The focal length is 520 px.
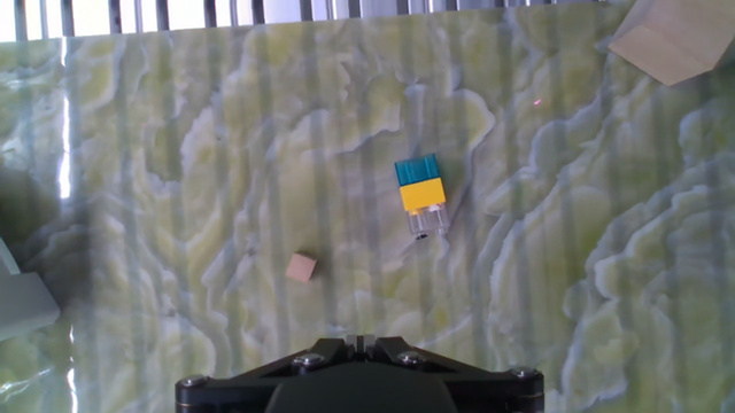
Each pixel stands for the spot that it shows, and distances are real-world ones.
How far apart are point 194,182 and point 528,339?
304mm

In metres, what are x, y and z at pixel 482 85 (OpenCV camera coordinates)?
(0.092, -0.096, 0.428)

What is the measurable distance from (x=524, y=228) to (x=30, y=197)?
0.409m

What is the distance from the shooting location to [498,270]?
0.428m

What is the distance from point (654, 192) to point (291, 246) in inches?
11.85

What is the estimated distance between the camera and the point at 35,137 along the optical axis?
432mm

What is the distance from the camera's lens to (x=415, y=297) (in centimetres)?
42.8

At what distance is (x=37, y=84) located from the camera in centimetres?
43.3

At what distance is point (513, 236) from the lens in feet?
1.402

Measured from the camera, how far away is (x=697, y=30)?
364 millimetres

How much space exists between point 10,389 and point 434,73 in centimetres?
44.0

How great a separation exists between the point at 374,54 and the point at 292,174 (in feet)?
0.397

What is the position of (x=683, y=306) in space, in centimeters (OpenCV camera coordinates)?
(25.6, 8.6, 42.6)

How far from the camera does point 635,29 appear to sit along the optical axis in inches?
14.88

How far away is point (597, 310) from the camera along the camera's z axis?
16.80 inches

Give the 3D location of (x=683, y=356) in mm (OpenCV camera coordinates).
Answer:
(256, 127, 426)

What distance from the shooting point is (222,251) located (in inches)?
16.93

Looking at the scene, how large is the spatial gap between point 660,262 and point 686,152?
3.64 inches
